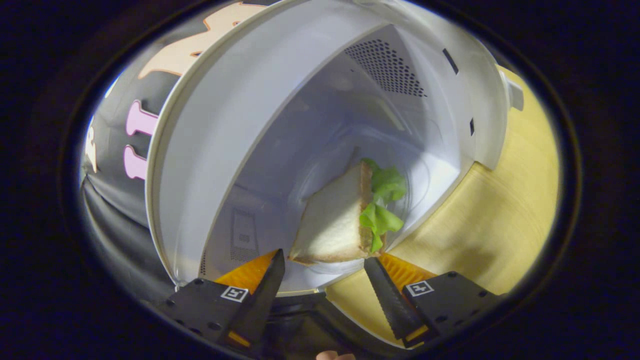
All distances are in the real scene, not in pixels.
how far between the spot at pixel column 418, row 84 and the spot at pixel column 422, row 146

10.2 cm

depth check: the spot at pixel column 398, row 266 beyond the spot at pixel column 418, row 84?

Yes.

The spot at pixel column 229, row 280 — depth?

Roughly 7.7 cm.

Estimate depth: the spot at pixel column 359, row 265.

The spot at pixel column 359, row 265 sits about 17.4 cm away.

What's the distance from my viewpoint to the spot at pixel column 422, row 146?

15.7 cm.

